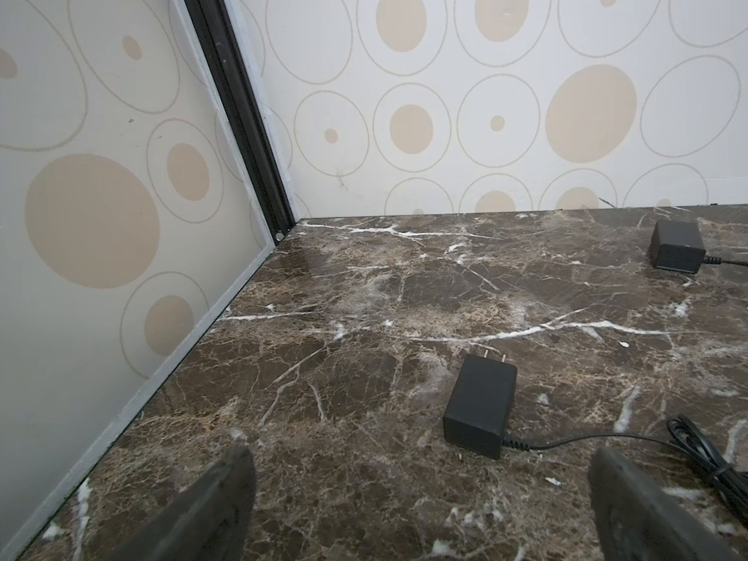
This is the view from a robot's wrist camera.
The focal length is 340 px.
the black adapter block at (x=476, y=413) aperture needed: 0.035 metres
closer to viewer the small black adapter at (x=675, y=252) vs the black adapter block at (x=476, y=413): the black adapter block
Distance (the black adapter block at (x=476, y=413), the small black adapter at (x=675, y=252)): 0.247 metres
